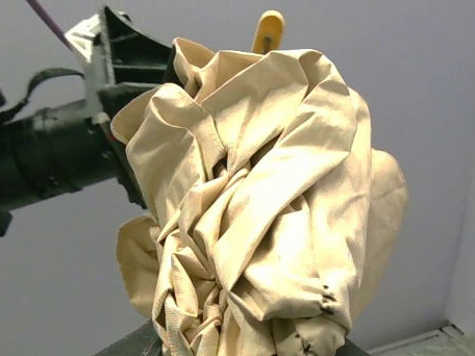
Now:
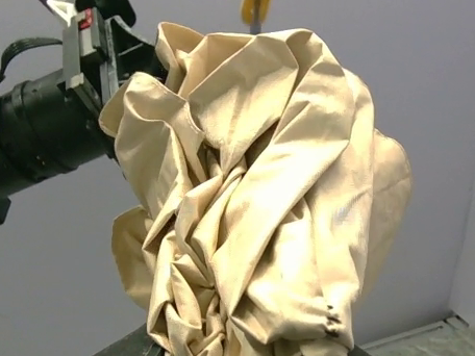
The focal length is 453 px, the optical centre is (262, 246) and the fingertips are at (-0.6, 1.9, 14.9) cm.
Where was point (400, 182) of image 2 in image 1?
[396, 191]
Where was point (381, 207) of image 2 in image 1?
[379, 214]
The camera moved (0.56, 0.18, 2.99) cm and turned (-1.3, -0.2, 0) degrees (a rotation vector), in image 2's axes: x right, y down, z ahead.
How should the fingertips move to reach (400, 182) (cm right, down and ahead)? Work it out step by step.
Match in image 1: (396, 191)
Lens distortion: small
With the camera's turn undone = (396, 191) rotated by (1.3, 0.2, 0) degrees = (398, 180)
Shift in x = 398 - 400 = -2 px, too small to triangulate
Depth ~ 15.1 cm
Right of the camera = (x - centre x) * depth / focal length = (400 - 262) * 15.1 / 453 = 4.6 cm
Down from the camera = (y - centre y) * depth / focal length = (182 - 246) * 15.1 / 453 = -2.1 cm
Offset = (right, down, depth) - fingertips = (4.6, -2.1, 15.1) - (-0.6, 1.9, 14.9) = (5.2, -4.0, 0.2) cm
Between the fingers? no
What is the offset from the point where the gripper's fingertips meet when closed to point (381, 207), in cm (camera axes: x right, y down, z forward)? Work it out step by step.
Match in image 1: (379, 214)
Lens distortion: small
With the camera's turn undone = (379, 214) rotated by (1.3, 0.2, 0) degrees = (381, 204)
Shift in y = 204 - 207 = -3 px, too small to triangulate
Depth ~ 13.9 cm
Right of the camera = (x - centre x) * depth / focal length = (381 - 262) * 13.9 / 453 = 3.7 cm
Down from the camera = (y - centre y) * depth / focal length = (207 - 246) * 13.9 / 453 = -1.2 cm
Offset = (right, down, depth) - fingertips = (3.7, -1.2, 13.9) - (-0.6, 1.9, 14.9) = (4.3, -3.1, -1.0) cm
Between the fingers? no
